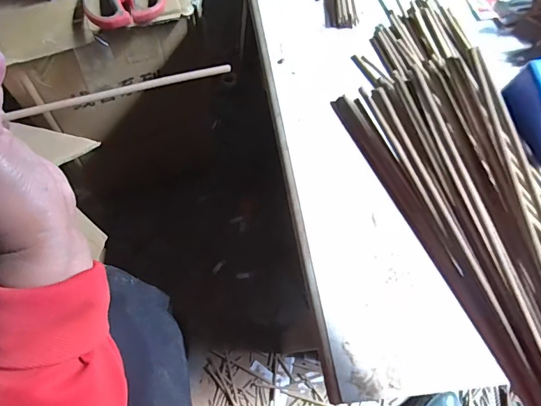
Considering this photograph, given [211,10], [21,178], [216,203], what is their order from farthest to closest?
[211,10] → [216,203] → [21,178]

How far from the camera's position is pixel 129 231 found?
0.833 m

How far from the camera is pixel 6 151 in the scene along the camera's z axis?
20.6 cm

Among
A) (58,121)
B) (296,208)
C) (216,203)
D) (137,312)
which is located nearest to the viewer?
(137,312)

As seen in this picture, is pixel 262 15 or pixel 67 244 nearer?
pixel 67 244

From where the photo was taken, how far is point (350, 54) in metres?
0.478

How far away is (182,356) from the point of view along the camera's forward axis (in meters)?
0.374

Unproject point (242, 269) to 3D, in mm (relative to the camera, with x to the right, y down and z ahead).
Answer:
(-58, 130, 822)

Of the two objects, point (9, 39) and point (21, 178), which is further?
point (9, 39)

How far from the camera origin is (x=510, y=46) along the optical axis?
0.506 m

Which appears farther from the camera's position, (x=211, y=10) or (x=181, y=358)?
(x=211, y=10)

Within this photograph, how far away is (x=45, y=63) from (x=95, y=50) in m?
0.065

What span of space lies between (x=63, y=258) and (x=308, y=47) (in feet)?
1.164

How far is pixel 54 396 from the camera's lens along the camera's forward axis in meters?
0.221

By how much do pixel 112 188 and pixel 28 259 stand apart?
2.127 ft

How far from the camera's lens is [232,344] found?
770 millimetres

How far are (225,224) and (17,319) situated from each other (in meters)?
0.645

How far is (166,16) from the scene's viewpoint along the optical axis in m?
0.525

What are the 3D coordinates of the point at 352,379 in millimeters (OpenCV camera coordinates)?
(63, 139, 341)

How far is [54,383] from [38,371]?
1.1 centimetres

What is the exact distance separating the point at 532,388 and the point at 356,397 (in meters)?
0.119

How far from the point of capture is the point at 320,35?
19.15 inches

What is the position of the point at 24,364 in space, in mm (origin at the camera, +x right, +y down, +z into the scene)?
(-138, 90, 217)
